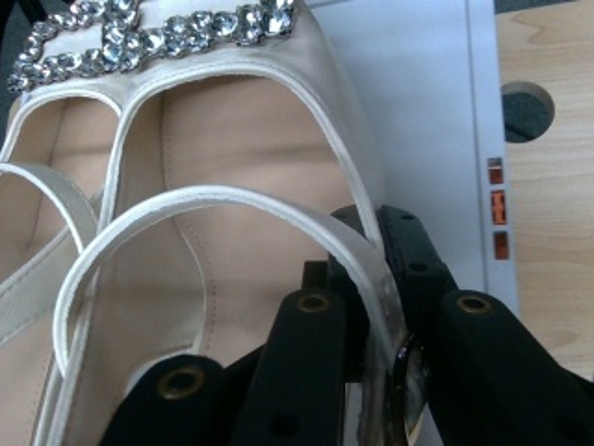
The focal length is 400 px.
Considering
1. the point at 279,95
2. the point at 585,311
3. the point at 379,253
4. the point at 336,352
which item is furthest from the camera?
the point at 585,311

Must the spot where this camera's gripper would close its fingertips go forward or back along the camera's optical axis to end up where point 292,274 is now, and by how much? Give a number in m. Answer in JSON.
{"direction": "forward", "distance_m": 0.034}

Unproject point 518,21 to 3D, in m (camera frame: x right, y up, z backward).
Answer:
(0.175, 0.160, -0.304)

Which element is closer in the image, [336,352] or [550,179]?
[336,352]

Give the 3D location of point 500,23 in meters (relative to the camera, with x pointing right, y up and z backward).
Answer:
(0.163, 0.161, -0.310)

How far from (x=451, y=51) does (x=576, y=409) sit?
148 mm

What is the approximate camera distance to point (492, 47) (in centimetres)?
15.0

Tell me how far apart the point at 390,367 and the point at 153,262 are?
90 millimetres

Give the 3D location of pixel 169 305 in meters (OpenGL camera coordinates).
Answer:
(-0.044, -0.029, -0.145)

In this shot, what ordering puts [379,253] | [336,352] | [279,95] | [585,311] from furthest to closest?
[585,311]
[279,95]
[379,253]
[336,352]

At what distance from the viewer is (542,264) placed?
27.4 cm

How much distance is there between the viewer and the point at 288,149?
0.489 feet

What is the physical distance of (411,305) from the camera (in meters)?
0.078

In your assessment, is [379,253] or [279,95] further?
[279,95]

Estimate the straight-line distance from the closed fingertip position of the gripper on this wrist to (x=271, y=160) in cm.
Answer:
5.7

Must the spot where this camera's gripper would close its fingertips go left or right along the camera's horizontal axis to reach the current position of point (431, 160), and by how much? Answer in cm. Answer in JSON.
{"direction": "right", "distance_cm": 3.6}

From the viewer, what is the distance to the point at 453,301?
0.234 feet

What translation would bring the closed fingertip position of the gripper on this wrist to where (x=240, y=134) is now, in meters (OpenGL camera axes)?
(-0.039, 0.040, -0.046)

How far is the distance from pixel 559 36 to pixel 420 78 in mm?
213

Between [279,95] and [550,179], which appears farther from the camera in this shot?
[550,179]

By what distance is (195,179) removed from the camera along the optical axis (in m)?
0.164

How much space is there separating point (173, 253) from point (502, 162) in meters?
0.125

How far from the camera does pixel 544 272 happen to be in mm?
273

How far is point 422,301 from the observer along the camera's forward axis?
0.077m

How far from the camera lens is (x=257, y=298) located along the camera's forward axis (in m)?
0.153

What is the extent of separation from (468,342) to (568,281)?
26.3 cm
